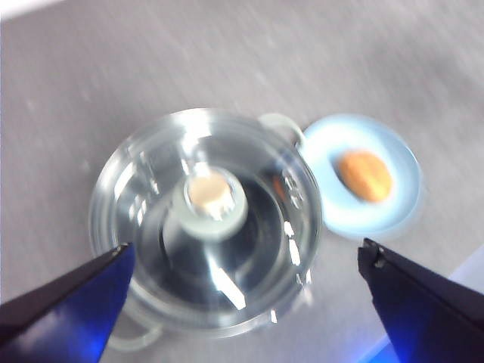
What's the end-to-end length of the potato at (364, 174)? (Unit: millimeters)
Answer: roughly 91mm
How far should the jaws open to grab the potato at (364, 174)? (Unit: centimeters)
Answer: roughly 6.2cm
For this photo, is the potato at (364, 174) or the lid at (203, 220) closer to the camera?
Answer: the lid
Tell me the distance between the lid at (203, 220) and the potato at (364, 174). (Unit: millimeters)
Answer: roughly 280mm
